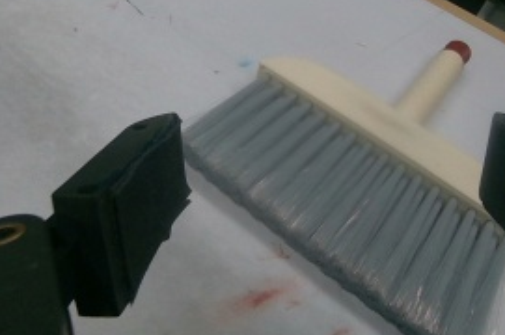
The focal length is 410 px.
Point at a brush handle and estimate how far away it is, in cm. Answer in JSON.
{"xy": [423, 93], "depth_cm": 26.1}
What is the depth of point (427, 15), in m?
0.41
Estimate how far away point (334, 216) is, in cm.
17.4
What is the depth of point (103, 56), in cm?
22.3
